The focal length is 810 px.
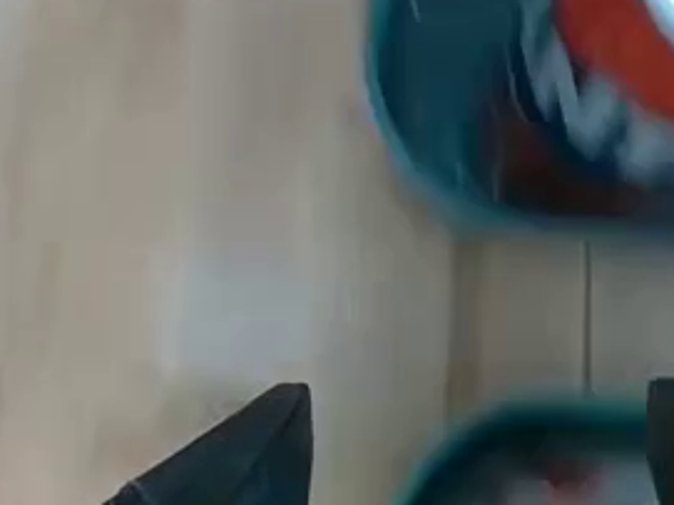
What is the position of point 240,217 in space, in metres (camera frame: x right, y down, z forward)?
(-0.029, -0.010, 0.253)

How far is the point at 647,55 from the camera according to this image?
141mm

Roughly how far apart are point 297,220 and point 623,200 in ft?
0.332

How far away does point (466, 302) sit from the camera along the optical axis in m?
0.251

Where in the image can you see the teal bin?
(429, 503)

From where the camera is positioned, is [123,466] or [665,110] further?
[123,466]

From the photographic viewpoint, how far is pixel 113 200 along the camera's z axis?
9.93 inches

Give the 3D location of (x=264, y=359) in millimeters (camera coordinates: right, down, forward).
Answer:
(-21, 32, 247)

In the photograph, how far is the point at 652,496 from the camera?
0.133 meters

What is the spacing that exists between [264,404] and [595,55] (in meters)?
0.095

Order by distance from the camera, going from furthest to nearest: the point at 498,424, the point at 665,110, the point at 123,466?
the point at 123,466, the point at 498,424, the point at 665,110

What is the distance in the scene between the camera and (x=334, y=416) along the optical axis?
24.6 cm

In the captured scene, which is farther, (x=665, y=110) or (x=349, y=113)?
(x=349, y=113)

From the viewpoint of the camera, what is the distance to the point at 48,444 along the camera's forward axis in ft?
0.796

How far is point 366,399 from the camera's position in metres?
0.246

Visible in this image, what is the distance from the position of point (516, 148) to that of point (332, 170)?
68mm

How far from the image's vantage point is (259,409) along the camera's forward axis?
0.096 m

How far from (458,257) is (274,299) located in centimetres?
5.9
